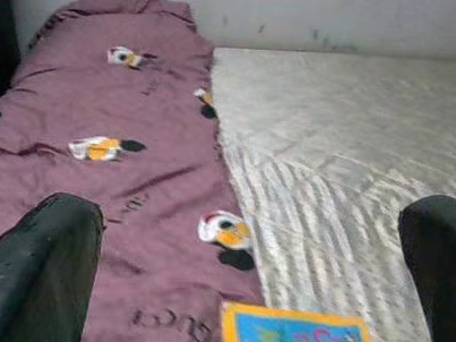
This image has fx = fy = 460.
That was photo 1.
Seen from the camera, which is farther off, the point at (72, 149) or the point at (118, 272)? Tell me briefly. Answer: It's the point at (72, 149).
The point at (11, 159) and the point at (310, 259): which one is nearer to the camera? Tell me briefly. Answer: It's the point at (310, 259).
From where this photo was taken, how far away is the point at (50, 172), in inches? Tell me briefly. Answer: 30.2 inches from the camera.
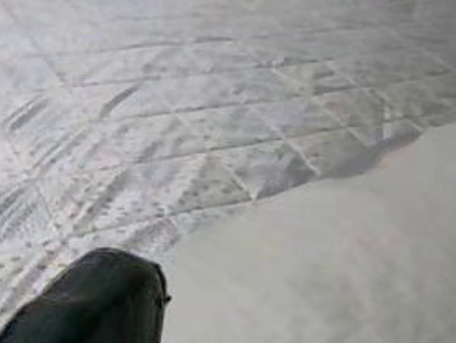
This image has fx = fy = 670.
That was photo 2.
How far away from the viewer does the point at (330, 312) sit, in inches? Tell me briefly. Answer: I'd estimate 13.7 inches.
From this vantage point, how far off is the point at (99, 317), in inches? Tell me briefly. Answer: Somewhere near 3.1 inches.
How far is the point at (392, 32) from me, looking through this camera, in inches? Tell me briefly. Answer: I'd estimate 44.0 inches.
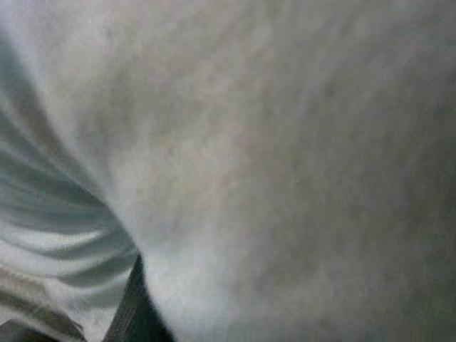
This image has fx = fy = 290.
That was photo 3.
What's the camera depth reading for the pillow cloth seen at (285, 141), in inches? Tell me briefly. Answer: Maybe 2.2 inches.
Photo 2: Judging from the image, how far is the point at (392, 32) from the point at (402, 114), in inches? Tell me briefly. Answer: Close to 11.1 inches.
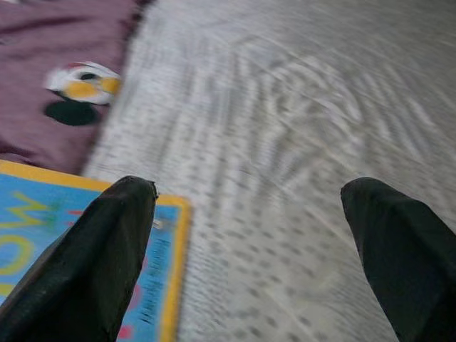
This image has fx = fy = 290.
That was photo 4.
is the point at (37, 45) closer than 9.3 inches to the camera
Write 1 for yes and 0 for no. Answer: 0
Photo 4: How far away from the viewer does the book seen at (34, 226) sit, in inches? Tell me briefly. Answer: About 9.1 inches from the camera.
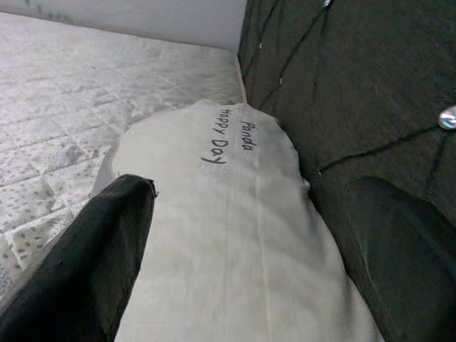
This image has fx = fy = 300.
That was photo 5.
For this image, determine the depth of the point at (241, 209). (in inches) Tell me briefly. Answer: Roughly 12.0 inches from the viewpoint.
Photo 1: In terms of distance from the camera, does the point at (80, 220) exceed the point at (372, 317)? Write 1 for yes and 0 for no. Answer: 0
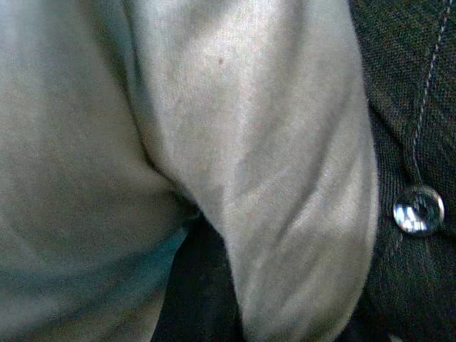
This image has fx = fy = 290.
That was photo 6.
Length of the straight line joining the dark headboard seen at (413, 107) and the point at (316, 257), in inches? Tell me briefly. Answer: ~1.7 inches
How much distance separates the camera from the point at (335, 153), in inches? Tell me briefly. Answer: Estimated at 2.4 inches.
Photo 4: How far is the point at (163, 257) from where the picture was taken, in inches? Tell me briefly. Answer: 9.8 inches from the camera.
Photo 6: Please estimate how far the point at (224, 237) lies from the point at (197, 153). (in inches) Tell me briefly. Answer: Roughly 0.7 inches.
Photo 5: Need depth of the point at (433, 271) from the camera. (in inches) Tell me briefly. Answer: It's about 2.5 inches away.
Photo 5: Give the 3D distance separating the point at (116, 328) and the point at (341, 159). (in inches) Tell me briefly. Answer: I get 12.5 inches.
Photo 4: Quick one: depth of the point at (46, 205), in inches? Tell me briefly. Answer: 9.6 inches from the camera.
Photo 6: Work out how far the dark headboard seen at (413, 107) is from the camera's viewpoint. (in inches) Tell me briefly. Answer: I'd say 2.7 inches.
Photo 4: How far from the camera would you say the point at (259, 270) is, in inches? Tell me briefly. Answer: That's 10.3 inches.
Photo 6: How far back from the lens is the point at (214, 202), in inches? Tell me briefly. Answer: Depth: 2.3 inches.
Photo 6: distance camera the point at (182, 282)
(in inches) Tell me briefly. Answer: Roughly 2.4 inches from the viewpoint.
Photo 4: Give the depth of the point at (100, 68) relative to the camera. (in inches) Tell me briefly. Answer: It's about 16.1 inches away.
